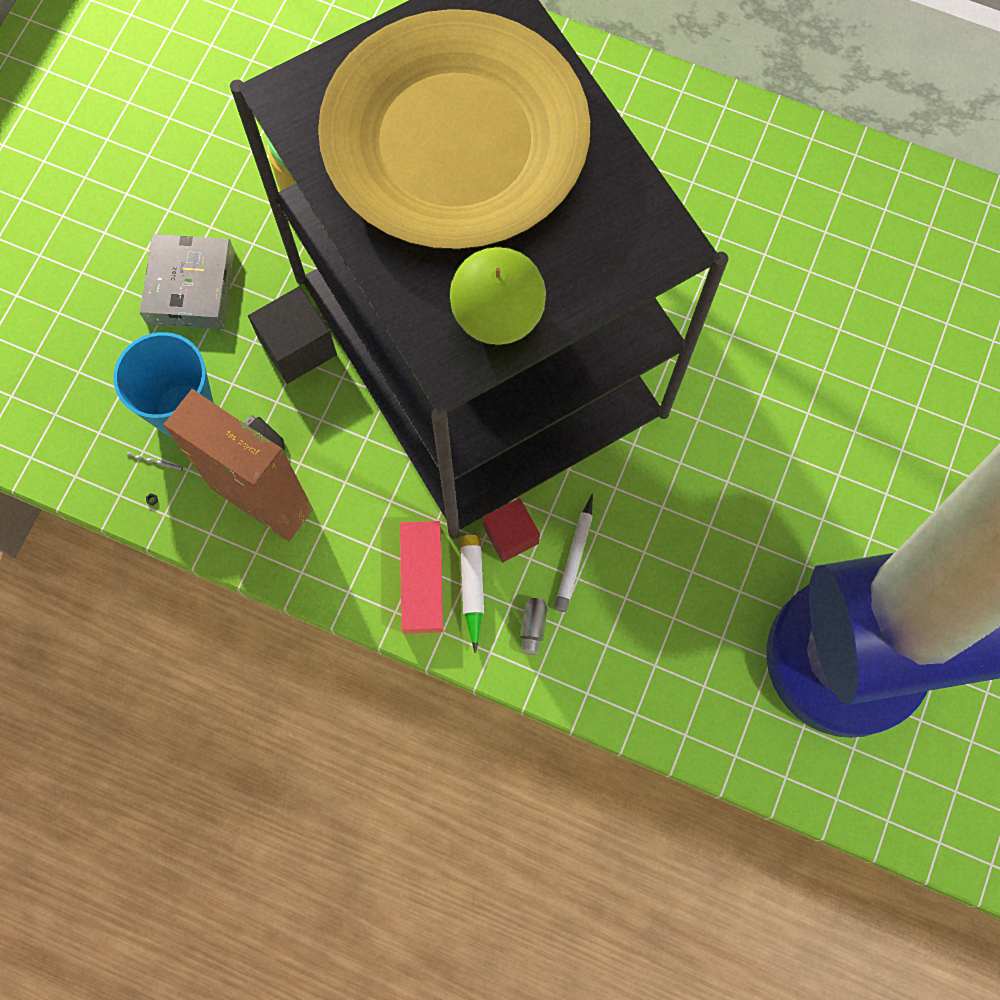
How far back from the lens is the plug at pixel (533, 625)? Answer: 44.0in, roughly.
Is it the case that the plate at pixel (454, 128) is closer to the camera than point (295, 351)? Write 1 for yes and 0 for no. Answer: 1
What's the as-the-crow-flies distance from the plug at pixel (533, 625) to point (610, 328)? Answer: Around 10.6in, point to point.
